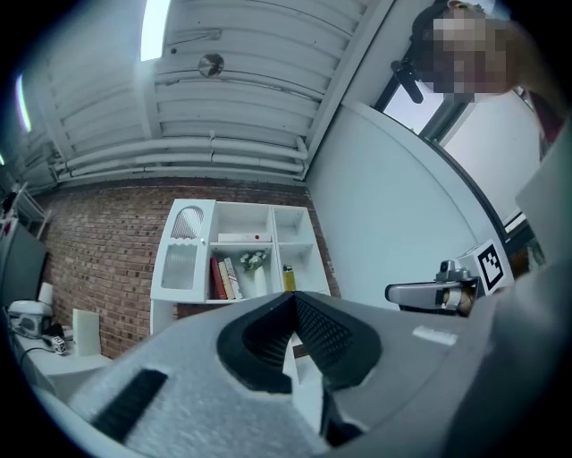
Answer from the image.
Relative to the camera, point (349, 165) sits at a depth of 105.9 cm.
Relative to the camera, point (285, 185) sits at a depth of 166.2 cm.
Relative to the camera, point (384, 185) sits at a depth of 77.2 cm.
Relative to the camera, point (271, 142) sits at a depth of 149.5 cm.
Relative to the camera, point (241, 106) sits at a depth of 108.5 cm.
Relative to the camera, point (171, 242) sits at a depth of 62.9 cm.
